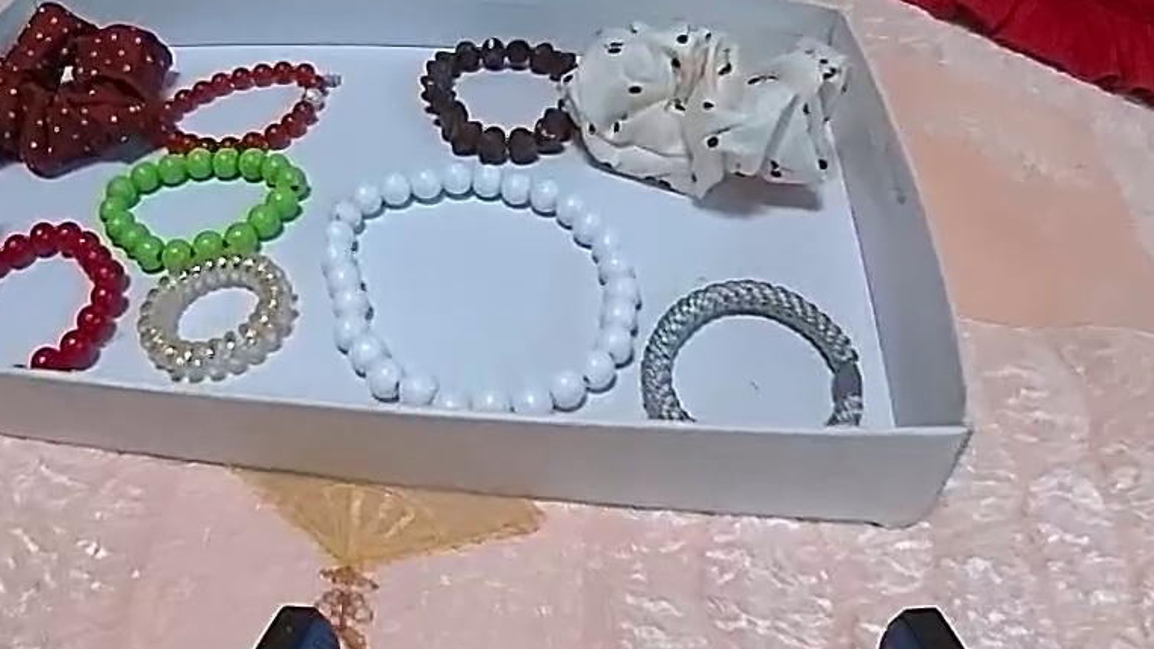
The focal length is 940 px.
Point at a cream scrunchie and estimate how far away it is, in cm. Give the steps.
Position in the image: (664, 105)
Edge pixels: (563, 97), (828, 126)
Apparent span = √((828 − 563)² + (126 − 97)²) = 267 px
Actual span ≈ 7.9 cm
Distance = focal length × actual span / apparent span = 940 × 7.9 / 267 = 27.8 cm
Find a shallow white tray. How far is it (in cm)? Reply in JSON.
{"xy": [489, 297], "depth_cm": 24.4}
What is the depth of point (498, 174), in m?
0.268
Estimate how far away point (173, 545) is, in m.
0.189
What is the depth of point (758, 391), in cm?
22.8
